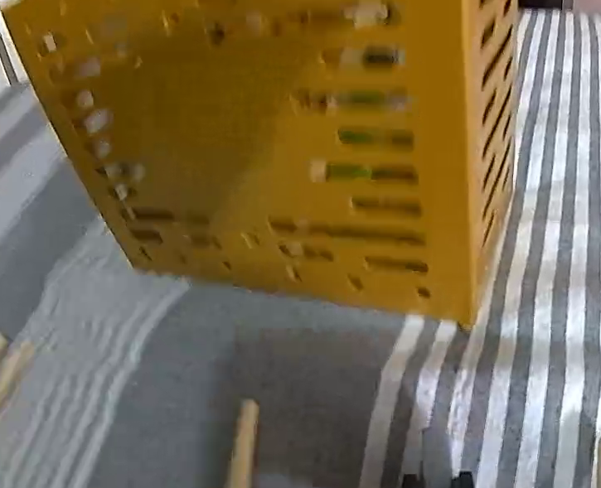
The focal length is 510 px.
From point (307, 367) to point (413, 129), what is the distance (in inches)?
3.18

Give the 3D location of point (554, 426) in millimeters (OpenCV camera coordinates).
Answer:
(68, 48, 118)

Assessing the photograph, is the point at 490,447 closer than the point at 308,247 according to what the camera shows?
Yes

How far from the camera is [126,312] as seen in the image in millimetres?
203

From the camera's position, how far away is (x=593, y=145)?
8.06 inches

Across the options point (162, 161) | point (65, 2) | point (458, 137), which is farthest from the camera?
point (162, 161)

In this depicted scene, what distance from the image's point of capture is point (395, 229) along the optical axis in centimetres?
14.0

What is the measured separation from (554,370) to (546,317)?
0.02 metres

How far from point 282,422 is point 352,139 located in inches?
3.25

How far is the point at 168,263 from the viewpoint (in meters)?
0.21

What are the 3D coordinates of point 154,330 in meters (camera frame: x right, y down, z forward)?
(-0.057, 0.031, 0.189)

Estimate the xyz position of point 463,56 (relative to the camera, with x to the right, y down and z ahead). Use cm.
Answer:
(3.1, -4.1, 9.9)

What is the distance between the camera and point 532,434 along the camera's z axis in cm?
11.8

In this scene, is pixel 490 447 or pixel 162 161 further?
pixel 162 161

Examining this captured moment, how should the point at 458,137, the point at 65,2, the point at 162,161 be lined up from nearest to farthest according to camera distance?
the point at 458,137 → the point at 65,2 → the point at 162,161

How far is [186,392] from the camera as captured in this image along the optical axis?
164mm

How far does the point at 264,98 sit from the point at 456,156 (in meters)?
0.05

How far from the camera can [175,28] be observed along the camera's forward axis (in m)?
0.12

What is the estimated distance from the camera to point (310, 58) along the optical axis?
0.378 ft

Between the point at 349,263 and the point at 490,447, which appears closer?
the point at 490,447

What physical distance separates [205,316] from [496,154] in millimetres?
116

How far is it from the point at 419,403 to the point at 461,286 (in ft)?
0.12

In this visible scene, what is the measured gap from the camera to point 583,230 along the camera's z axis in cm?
16.8
